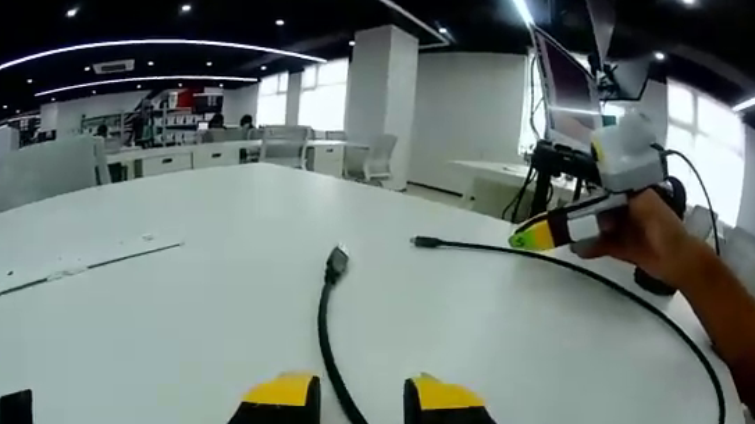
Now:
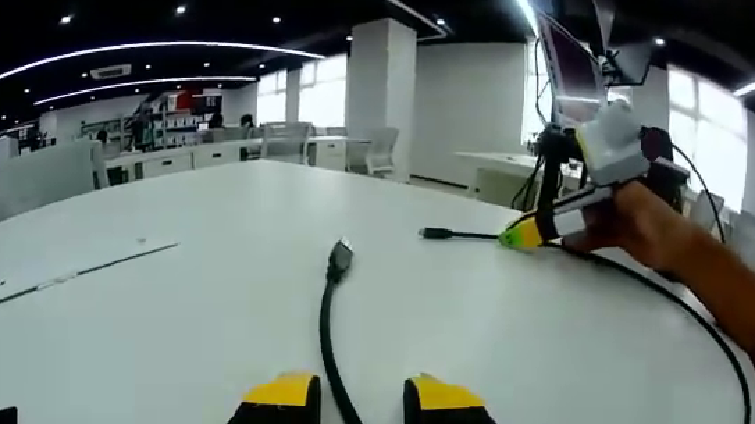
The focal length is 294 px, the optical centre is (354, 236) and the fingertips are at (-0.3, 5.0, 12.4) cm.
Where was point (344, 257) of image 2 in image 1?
[340, 261]
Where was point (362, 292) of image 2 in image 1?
[359, 295]
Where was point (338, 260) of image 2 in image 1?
[335, 264]
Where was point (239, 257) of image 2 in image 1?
[243, 259]
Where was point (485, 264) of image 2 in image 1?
[479, 273]
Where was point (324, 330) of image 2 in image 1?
[323, 331]
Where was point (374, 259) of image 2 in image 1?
[371, 264]
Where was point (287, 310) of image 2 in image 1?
[288, 310]
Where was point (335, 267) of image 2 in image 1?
[332, 270]
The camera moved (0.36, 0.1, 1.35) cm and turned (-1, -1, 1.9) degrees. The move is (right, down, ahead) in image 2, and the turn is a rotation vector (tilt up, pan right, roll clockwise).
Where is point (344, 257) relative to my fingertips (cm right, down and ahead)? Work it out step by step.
In image 1: (340, 261)
Lens distortion: small
Corrected for the turn = (340, 261) rotated by (1, 1, -1.9) degrees = (346, 256)
Disparity in x = 346 - 344 = 2 px, too small to triangulate
Depth by eye ≈ 22.9 cm
Right of the camera = (x - centre x) × depth / focal length = (344 - 354) × 22.9 / 294 = -0.8 cm
Down from the camera = (y - centre y) × depth / focal length = (257 - 236) × 22.9 / 294 = 1.6 cm
Offset = (right, down, depth) - fingertips = (-0.8, 1.6, 22.9) - (-0.3, 5.0, 12.4) = (-0.5, -3.4, 10.5) cm
Between the fingers? no
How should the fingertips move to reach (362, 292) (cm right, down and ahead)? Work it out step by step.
In image 1: (359, 295)
Lens distortion: small
Corrected for the turn = (359, 295) rotated by (1, 1, -1.9) degrees = (366, 289)
Disparity in x = 366 - 362 = 4 px, too small to triangulate
Depth by eye ≈ 20.3 cm
Right of the camera = (x - centre x) × depth / focal length = (362 - 354) × 20.3 / 294 = 0.6 cm
Down from the camera = (y - centre y) × depth / focal length = (292 - 236) × 20.3 / 294 = 3.9 cm
Offset = (right, down, depth) - fingertips = (0.6, 3.9, 20.3) - (-0.3, 5.0, 12.4) = (0.9, -1.1, 7.9) cm
Between the fingers? no
